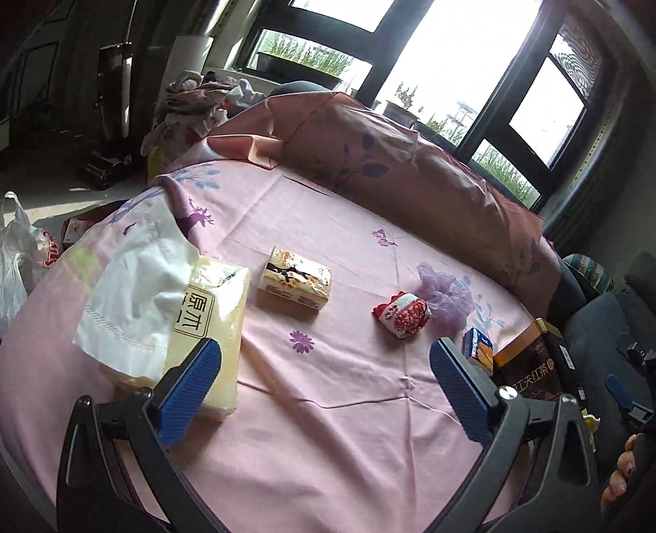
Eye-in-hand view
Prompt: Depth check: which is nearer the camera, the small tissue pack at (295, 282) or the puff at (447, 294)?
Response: The small tissue pack.

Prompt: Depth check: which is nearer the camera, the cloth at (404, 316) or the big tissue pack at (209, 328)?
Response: The big tissue pack.

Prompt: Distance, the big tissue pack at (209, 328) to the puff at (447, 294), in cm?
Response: They're about 32.4 cm apart.

